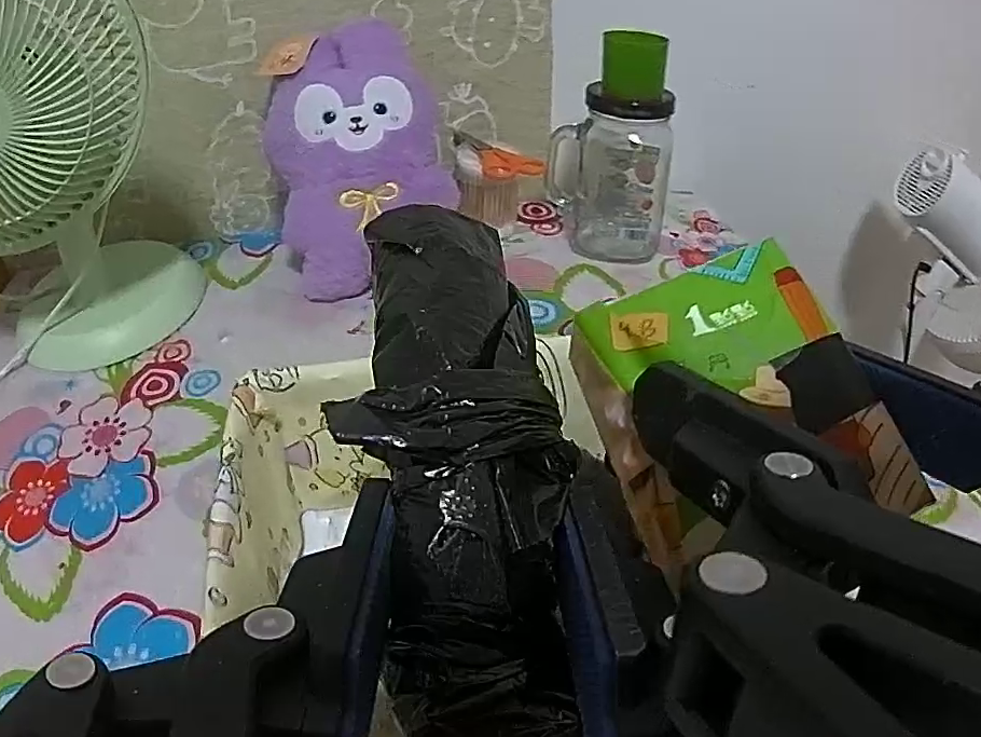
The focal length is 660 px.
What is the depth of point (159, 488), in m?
0.346
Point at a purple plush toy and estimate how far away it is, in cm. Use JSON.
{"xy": [351, 126], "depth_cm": 47.2}
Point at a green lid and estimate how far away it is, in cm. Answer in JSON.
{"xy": [633, 58], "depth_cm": 45.6}
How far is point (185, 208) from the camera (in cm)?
57.3
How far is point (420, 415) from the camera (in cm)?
10.9
